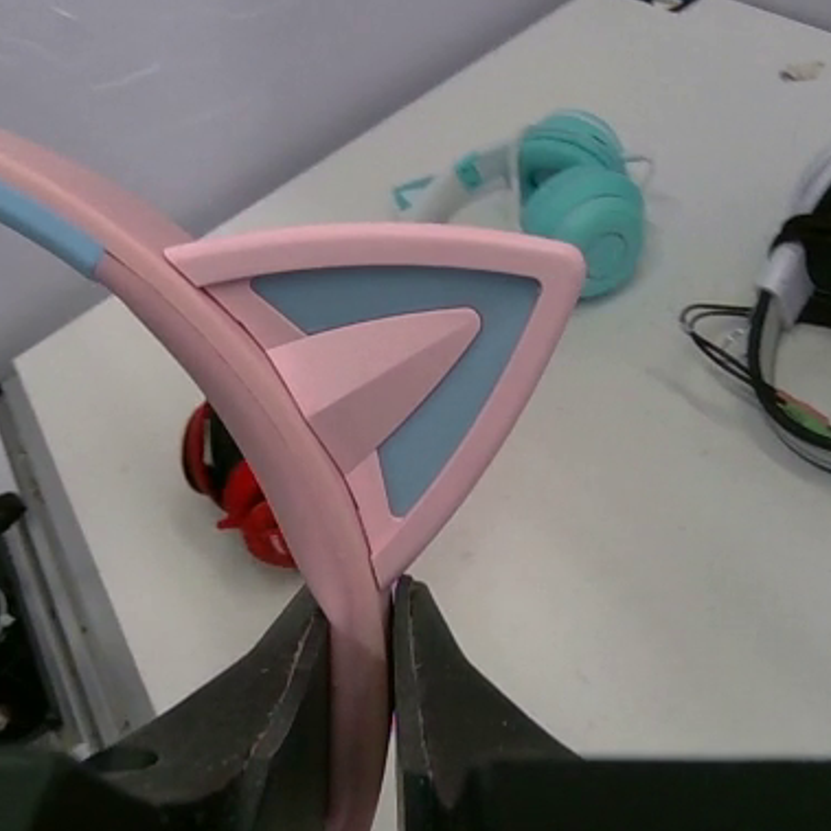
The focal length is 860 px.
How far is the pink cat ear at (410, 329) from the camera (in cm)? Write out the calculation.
Actual span ≈ 3.7 cm
Endpoints: (299, 402), (545, 242)
Apparent span = √((545 − 299)² + (402 − 242)²) = 293 px
Distance from the camera = focal length × actual span ÷ apparent span = 860 × 3.7 ÷ 293 = 10.9 cm
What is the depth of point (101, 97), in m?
0.70
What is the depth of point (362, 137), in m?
0.82
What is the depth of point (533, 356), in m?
0.11
